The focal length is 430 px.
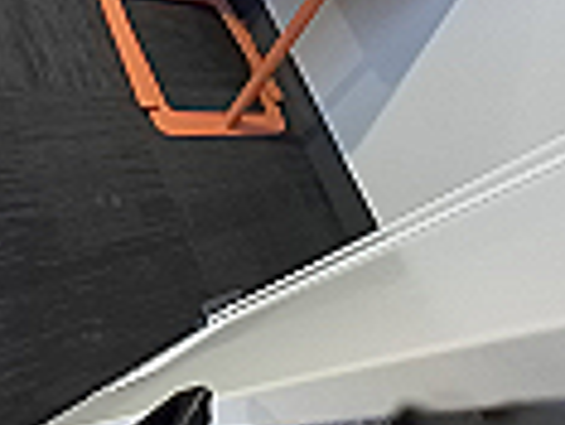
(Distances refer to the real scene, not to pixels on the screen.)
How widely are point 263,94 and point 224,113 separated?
0.528ft

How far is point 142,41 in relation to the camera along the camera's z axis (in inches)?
40.79

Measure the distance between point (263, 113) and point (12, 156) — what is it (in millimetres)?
644

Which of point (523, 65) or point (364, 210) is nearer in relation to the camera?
point (523, 65)

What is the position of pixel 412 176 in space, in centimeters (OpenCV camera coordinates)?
(30.4, -8.4, 103.9)

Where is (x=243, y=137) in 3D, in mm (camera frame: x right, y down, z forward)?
(-101, -193, 1122)

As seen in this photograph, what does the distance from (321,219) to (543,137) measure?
532mm

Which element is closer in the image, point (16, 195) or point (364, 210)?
point (16, 195)

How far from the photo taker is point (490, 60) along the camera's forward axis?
34.37 inches

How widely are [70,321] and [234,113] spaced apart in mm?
599

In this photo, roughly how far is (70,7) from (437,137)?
863 mm

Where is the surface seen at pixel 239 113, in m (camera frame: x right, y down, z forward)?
(-0.106, -0.238, 1.049)

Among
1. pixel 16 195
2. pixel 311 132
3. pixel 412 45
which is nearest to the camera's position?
pixel 16 195

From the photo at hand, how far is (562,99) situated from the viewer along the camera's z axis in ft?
2.66

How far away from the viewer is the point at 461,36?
2.942ft

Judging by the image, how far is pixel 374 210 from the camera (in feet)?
3.72

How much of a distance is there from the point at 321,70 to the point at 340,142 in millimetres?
193

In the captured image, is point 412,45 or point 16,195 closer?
point 16,195

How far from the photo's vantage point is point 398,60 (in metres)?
1.00

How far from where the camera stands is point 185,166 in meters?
0.96

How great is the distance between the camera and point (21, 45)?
2.741ft

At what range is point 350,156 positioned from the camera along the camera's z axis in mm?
1143

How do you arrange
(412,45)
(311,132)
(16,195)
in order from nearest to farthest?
(16,195), (412,45), (311,132)
